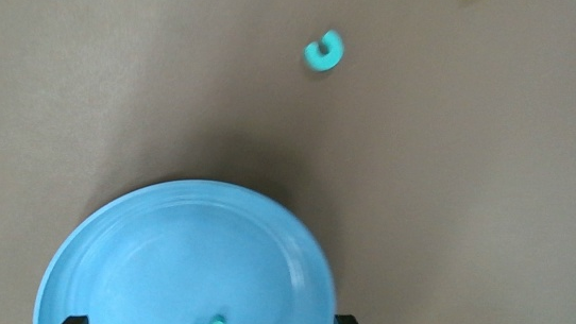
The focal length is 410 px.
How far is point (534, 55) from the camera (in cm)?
31.0
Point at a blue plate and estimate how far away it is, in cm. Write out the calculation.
Location: (201, 283)
Endpoints: (36, 299), (334, 299)
Size in the image = 334 - 36 = 298 px
Real size ~ 19.4 cm
Distance = focal length * real size / size in the image = 410 * 19.4 / 298 = 26.7 cm
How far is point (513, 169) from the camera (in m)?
0.323
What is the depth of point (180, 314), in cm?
28.8
